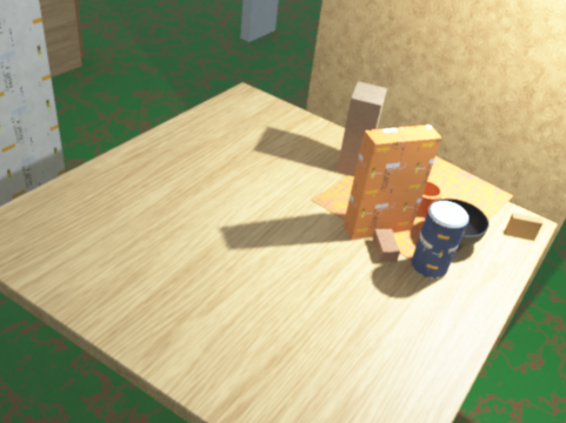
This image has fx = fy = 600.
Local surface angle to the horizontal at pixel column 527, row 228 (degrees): 90
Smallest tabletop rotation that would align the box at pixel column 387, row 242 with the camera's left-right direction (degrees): 83
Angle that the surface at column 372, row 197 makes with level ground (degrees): 90
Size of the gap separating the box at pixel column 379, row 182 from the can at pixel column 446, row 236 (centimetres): 6.3
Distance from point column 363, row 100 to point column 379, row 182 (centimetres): 20.0
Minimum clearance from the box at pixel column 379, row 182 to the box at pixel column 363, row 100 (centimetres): 12.8
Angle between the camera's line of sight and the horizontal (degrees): 38
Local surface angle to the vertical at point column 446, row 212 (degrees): 90
